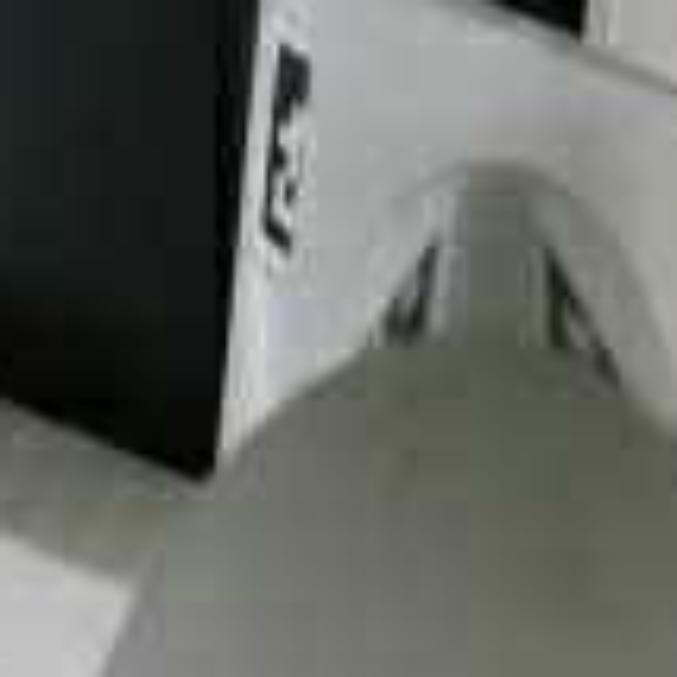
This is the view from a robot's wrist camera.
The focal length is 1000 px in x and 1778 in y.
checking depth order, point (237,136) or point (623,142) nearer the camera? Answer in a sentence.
Between point (237,136) and point (623,142), the one more in the foreground is point (623,142).
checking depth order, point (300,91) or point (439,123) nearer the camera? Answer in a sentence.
Between point (300,91) and point (439,123), the one more in the foreground is point (439,123).
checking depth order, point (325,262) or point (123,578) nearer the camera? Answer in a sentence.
Between point (325,262) and point (123,578), the one more in the foreground is point (325,262).
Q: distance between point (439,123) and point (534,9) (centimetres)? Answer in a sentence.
As the crow flies, point (439,123) to point (534,9) is 4.2 cm.
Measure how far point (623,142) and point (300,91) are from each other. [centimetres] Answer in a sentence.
In the real scene, point (623,142) and point (300,91) are separated by 6.7 cm, point to point.
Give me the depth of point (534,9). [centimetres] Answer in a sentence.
The distance from the camera to point (534,9) is 15.6 cm.
